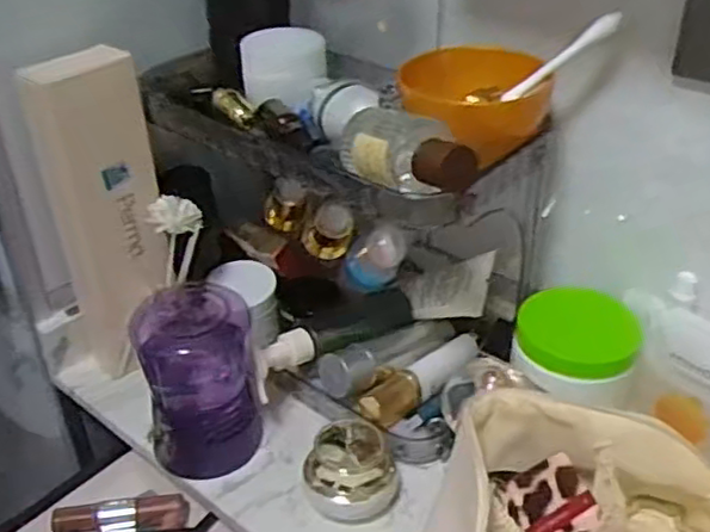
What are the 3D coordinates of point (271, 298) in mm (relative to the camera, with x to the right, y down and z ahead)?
(-76, 30, 701)

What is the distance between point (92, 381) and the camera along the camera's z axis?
697 millimetres

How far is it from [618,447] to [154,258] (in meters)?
0.40

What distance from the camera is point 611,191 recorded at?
1.882 feet

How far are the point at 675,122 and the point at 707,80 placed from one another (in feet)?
0.11

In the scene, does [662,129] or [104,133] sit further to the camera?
[104,133]

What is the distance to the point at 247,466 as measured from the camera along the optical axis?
2.026 ft

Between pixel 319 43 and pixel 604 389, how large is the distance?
0.35 meters

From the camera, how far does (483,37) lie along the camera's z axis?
592 mm

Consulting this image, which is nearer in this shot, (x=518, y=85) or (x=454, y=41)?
(x=518, y=85)

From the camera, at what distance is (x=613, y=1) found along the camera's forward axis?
523mm

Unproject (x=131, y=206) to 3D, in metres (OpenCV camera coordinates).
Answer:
(-0.184, -0.049, 0.635)

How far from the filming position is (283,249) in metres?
0.70

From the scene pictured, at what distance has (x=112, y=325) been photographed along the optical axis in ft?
2.25

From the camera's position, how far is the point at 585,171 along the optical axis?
57.6 cm

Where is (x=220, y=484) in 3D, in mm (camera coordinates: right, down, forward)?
(-105, 171, 601)

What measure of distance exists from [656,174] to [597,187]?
0.144ft

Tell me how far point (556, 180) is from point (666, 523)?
0.869 ft

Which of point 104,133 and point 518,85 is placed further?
point 104,133

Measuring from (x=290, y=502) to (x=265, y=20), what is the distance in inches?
15.61

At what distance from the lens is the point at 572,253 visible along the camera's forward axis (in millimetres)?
614
